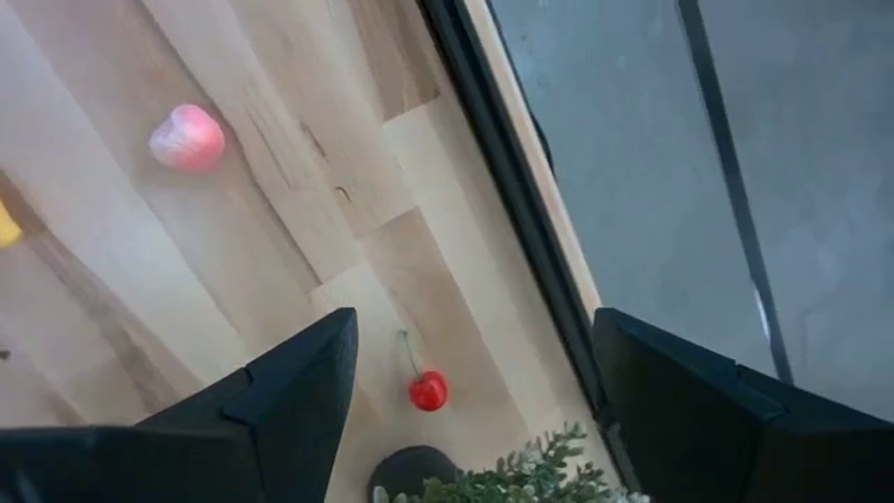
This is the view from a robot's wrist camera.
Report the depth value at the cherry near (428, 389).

Approximately 0.295 m

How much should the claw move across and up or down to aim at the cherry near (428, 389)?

Left 0.022 m; down 0.132 m

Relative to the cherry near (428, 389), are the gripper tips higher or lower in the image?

Higher

